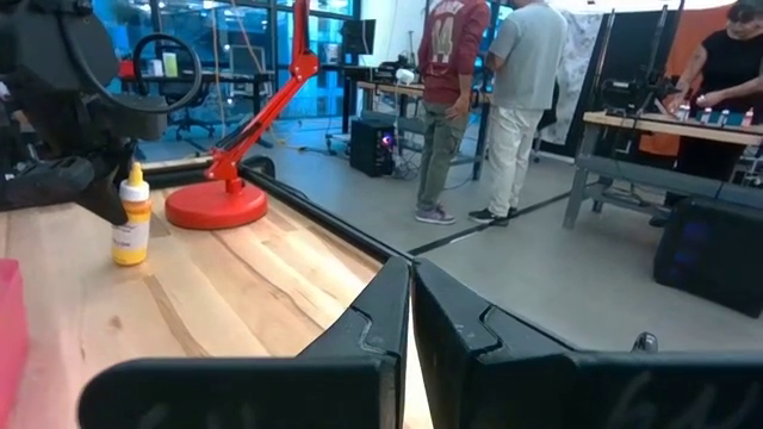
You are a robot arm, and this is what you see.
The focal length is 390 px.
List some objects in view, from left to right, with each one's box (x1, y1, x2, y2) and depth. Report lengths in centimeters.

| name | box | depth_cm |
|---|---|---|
| wooden workbench | [0, 191, 432, 429] | 42.8 |
| red desk lamp | [166, 0, 318, 230] | 58.6 |
| black monitor | [341, 20, 376, 55] | 367.2 |
| black computer tower | [349, 119, 396, 178] | 330.0 |
| black speaker box | [653, 198, 763, 317] | 182.5 |

